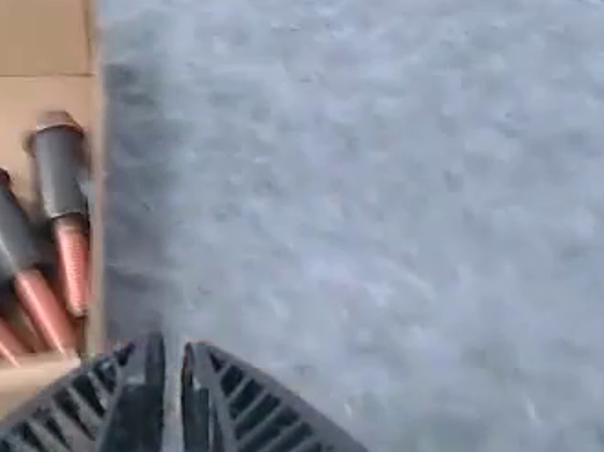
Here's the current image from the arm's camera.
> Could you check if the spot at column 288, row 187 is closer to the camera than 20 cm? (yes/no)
no
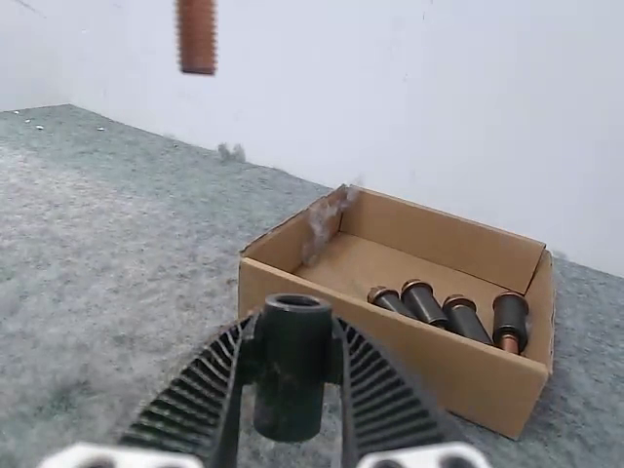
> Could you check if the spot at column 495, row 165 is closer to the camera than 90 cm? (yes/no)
yes
